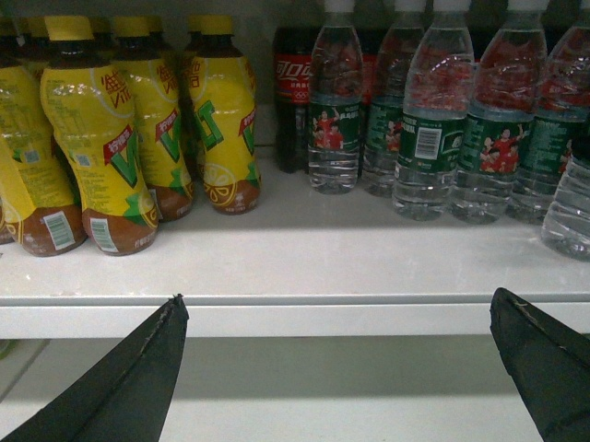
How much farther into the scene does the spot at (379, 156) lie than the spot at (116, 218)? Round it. Something like 11 centimeters.
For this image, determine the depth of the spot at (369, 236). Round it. Looks like 39 centimeters.
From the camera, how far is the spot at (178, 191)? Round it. Close to 41 centimeters.
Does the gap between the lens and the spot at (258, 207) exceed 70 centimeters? No
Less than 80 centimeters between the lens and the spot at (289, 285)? Yes
